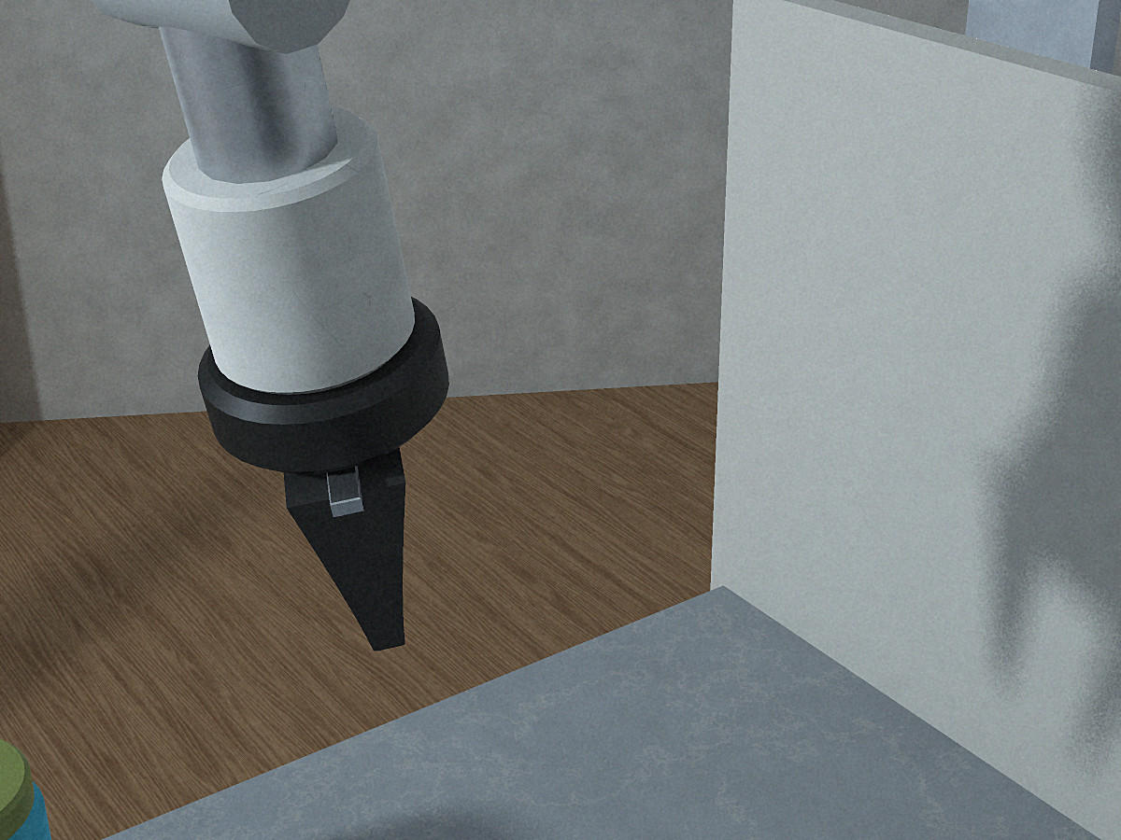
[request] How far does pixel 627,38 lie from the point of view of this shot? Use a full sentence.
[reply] From the viewpoint of this photo, pixel 627,38 is 107.3 in away.
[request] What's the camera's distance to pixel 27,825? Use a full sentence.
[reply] Pixel 27,825 lies at roughly 27.0 in from the camera.
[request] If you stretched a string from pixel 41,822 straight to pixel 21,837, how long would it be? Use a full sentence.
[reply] As the crow flies, pixel 41,822 to pixel 21,837 is 0.5 in.
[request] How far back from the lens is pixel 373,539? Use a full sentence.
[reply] Pixel 373,539 is at a depth of 23.2 in.
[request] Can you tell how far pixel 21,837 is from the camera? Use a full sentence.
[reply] Pixel 21,837 is at a depth of 26.8 in.
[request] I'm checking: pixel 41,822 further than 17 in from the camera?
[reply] yes
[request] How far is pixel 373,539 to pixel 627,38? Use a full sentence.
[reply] Taking depth into account, pixel 373,539 and pixel 627,38 are 88.2 in apart.
